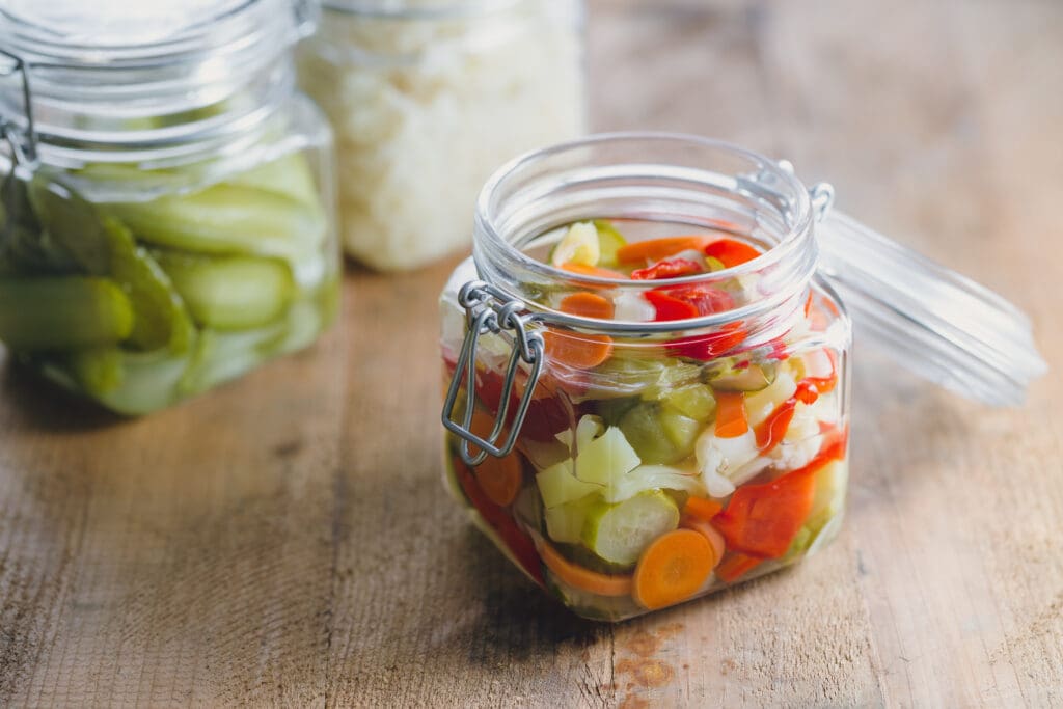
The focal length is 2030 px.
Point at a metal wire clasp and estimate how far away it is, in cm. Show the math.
Location: (524, 349)
Edge pixels: (482, 461), (498, 290)
Span in pixels = √((498 - 482)² + (461 - 290)²) = 172 px
Real span ≈ 4.3 cm
Depth = focal length × real span / span in pixels = 2030 × 4.3 / 172 = 50.8 cm
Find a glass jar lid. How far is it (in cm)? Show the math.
Location: (929, 316)
Edge pixels: (816, 233), (1029, 384)
Span in pixels = √((1029 - 816)² + (384 - 233)²) = 261 px
Real span ≈ 7.1 cm
Depth = focal length × real span / span in pixels = 2030 × 7.1 / 261 = 55.2 cm
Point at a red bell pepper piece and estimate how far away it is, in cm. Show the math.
Location: (775, 506)
Edge pixels: (728, 548), (845, 437)
Span in pixels = √((845 - 728)² + (548 - 437)²) = 161 px
Real span ≈ 4.2 cm
Depth = focal length × real span / span in pixels = 2030 × 4.2 / 161 = 53.0 cm
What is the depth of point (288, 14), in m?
0.616
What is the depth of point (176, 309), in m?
0.595
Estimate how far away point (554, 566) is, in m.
0.519
